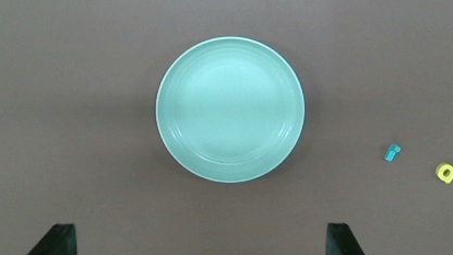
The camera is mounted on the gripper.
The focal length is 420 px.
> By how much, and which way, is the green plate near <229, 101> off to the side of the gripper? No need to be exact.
1 centimeter right.
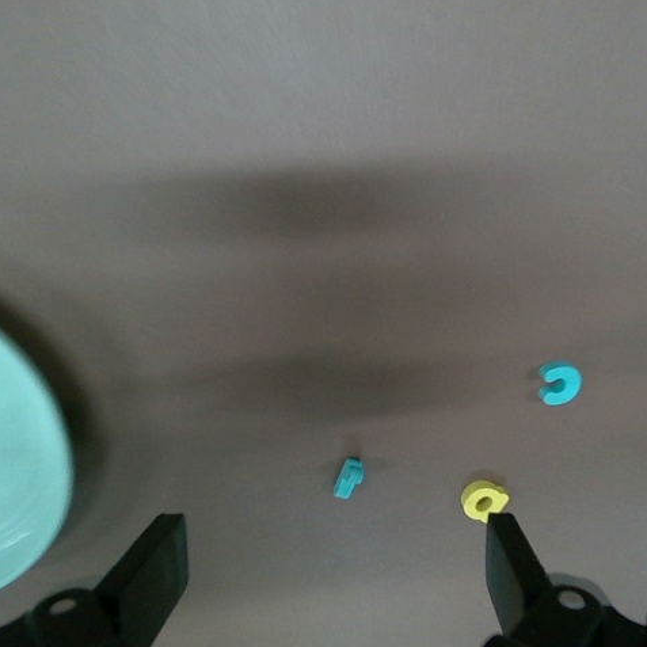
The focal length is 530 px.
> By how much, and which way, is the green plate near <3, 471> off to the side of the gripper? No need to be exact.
18 centimeters left.
